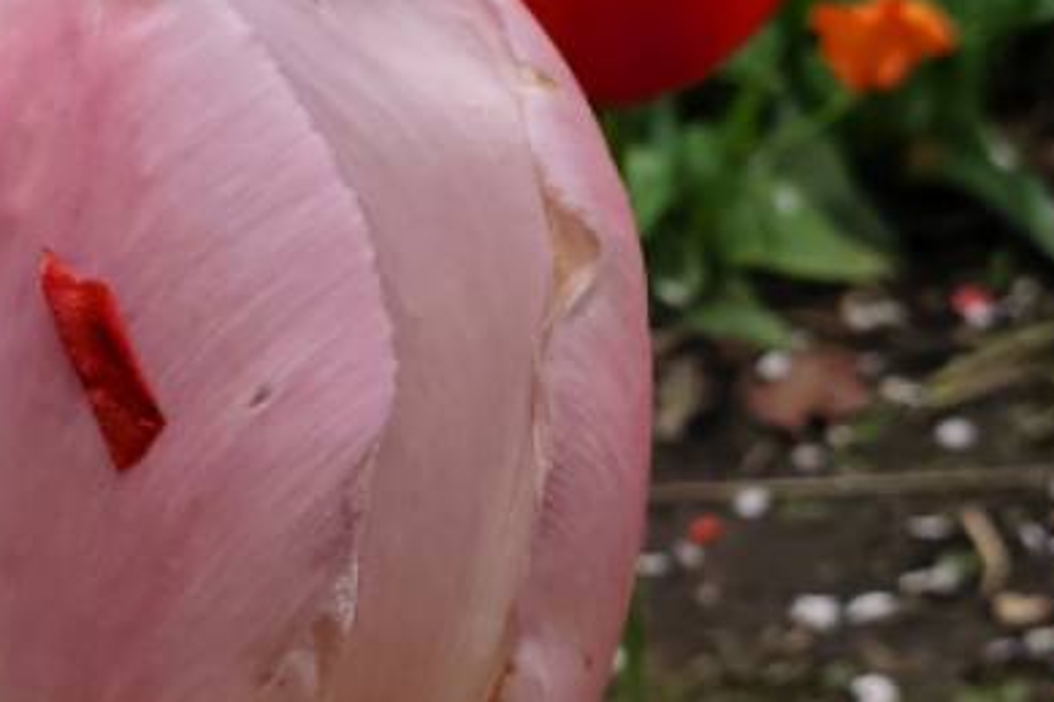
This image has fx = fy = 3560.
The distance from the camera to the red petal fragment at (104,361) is 21 cm.
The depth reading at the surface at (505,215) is 22 cm.
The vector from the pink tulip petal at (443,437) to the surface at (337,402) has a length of 1 cm.
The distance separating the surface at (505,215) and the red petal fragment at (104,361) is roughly 3 cm.
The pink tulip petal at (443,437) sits 22 cm from the camera.
